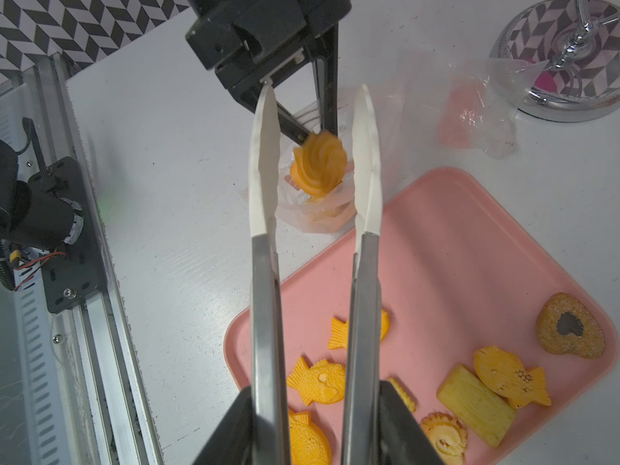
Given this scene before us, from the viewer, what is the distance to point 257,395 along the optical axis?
72mm

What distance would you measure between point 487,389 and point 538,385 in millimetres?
41

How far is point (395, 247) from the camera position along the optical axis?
0.980 feet

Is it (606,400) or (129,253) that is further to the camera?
(129,253)

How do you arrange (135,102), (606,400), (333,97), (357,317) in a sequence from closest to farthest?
(357,317)
(333,97)
(606,400)
(135,102)

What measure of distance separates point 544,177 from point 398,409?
0.350 meters

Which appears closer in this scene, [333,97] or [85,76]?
[333,97]

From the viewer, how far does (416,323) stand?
0.891 ft

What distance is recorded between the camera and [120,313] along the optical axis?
302mm

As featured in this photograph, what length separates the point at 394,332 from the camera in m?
0.270

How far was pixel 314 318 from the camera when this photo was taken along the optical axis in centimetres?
28.0

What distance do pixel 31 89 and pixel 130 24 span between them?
201mm

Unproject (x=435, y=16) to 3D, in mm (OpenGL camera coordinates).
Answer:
(175, 284, -409)

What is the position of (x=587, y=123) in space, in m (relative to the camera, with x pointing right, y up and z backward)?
(0.315, 0.115, -0.337)

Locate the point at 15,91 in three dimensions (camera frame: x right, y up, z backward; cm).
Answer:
(-51.5, 22.9, -45.0)

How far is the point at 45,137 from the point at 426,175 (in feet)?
1.854

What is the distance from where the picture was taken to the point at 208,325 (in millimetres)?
289

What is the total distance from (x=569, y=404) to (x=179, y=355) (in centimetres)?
36.5

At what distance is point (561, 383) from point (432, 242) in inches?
5.99

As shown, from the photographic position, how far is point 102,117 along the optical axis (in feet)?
1.341

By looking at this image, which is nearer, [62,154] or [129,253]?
[129,253]

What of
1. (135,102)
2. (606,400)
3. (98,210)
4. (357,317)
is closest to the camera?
(357,317)

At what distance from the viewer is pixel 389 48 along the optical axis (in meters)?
0.396
